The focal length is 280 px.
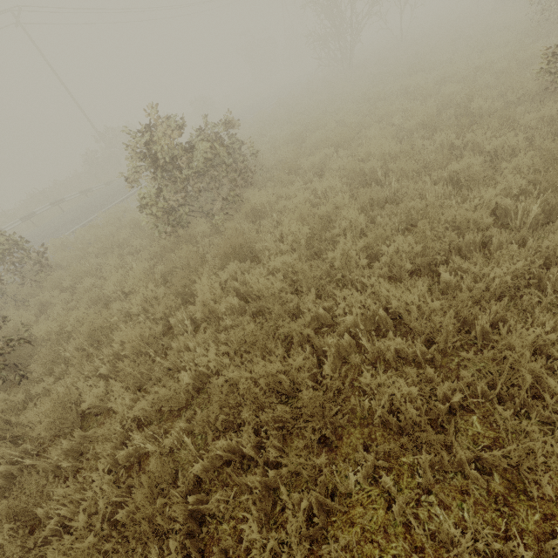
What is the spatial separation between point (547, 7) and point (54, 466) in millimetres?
17384

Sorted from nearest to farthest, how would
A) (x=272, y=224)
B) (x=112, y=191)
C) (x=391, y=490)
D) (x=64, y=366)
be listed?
(x=391, y=490) < (x=64, y=366) < (x=272, y=224) < (x=112, y=191)

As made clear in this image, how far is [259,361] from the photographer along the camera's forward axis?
3.05 m

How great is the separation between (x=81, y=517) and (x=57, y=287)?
694cm

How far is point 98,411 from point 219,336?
2.10 metres

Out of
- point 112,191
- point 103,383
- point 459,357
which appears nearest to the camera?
point 459,357

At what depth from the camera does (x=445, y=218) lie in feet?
12.3

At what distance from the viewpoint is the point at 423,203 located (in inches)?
173

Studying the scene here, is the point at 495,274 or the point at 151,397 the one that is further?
the point at 151,397

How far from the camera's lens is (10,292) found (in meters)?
8.30

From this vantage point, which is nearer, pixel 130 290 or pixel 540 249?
pixel 540 249

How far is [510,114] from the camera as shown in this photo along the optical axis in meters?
5.35

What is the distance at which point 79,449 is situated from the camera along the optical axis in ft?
11.7

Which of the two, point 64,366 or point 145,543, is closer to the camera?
point 145,543

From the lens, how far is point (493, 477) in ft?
6.89

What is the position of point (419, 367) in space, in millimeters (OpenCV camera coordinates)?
(1470, 924, 2912)

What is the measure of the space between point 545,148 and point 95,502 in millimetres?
7345

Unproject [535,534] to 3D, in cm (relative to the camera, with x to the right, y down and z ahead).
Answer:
(168, 168, 183)

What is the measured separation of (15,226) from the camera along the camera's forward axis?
56.2ft

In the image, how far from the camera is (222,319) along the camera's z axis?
14.5 feet

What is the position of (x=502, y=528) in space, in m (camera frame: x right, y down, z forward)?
(1.43, 1.60, 1.78)

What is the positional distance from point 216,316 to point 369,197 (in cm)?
345
